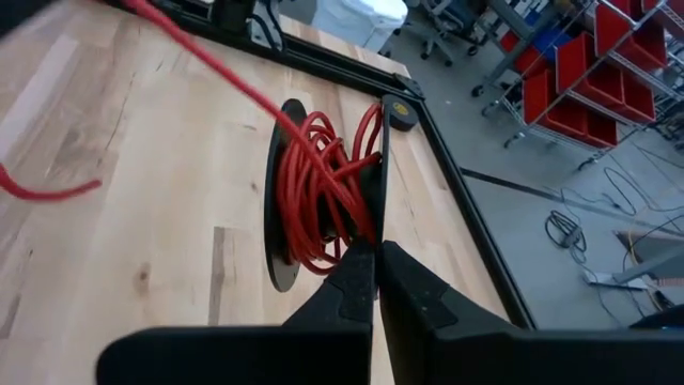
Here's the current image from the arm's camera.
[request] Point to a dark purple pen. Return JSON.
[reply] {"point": null}
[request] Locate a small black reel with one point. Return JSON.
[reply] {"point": [274, 203]}
